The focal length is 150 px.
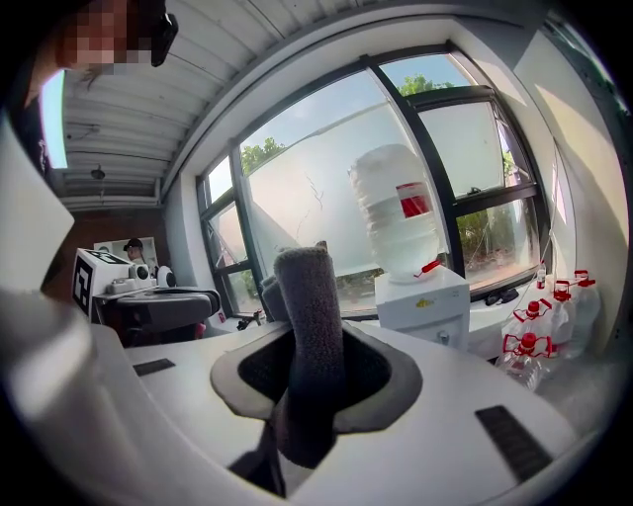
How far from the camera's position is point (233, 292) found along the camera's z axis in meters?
1.985

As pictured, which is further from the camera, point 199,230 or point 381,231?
point 199,230

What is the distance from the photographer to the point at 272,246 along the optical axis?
1483 millimetres

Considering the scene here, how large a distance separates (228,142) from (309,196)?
1.333 m

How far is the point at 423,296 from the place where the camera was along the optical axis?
0.384m

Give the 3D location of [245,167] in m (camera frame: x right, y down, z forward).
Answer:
(-0.816, -0.947, 1.490)

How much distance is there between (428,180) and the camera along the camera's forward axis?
0.814 metres

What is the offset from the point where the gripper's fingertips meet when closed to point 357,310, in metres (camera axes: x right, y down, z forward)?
(0.354, 0.471, 1.115)

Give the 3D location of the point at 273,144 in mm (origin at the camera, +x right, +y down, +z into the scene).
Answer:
(-442, -1066, 1297)

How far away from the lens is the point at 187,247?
166.1 centimetres

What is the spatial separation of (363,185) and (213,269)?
2.311m

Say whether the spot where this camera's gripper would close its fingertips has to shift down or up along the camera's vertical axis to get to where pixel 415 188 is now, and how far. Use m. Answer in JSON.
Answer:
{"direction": "up", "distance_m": 0.245}

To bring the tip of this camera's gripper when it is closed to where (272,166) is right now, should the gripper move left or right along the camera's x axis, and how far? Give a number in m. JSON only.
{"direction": "left", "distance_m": 0.437}

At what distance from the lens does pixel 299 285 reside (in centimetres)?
7.8

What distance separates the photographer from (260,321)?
1347 mm

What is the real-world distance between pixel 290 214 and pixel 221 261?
1.406 m

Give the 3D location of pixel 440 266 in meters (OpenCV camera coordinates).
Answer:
(0.498, 0.065, 0.505)

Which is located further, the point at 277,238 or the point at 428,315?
the point at 277,238

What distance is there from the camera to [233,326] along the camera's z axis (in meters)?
1.610

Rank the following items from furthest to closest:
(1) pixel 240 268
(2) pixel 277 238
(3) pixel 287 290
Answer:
(1) pixel 240 268
(2) pixel 277 238
(3) pixel 287 290

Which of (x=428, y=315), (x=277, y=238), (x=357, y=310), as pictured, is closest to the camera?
(x=428, y=315)

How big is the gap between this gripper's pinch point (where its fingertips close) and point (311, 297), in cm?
4.2

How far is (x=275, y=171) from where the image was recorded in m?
1.334

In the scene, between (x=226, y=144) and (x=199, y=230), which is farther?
(x=199, y=230)

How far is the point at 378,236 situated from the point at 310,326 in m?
0.466

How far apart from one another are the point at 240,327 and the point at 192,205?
1.853 meters
